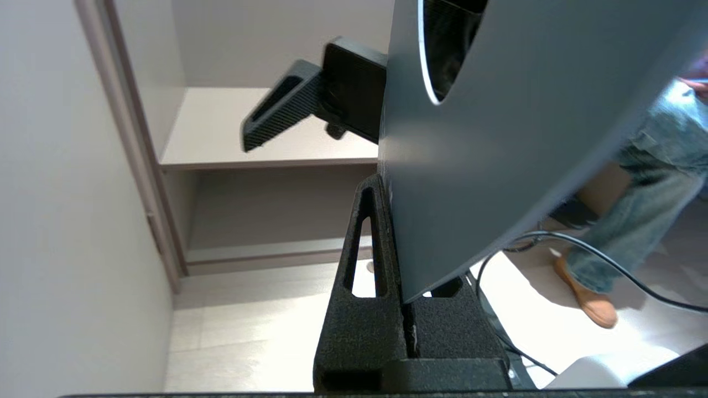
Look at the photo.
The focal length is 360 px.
What's the 3D distance pixel column 363, row 331 to pixel column 214, row 100 in m?
The straight-line distance between pixel column 363, row 331 and pixel column 214, row 100 is 1.263 metres.
How far away from the viewer does pixel column 265, row 31 sit in m?
Pixel column 265, row 31 is at a depth of 1.179 metres.
What depth would a depth sensor at the camera report for pixel column 358, row 32 in m?
From where the picture was taken, pixel column 358, row 32 is about 1.245 metres away.
quick check: pixel column 363, row 331 or pixel column 132, row 87 closer to cam?
Of pixel column 363, row 331 and pixel column 132, row 87, the camera is closer to pixel column 363, row 331.
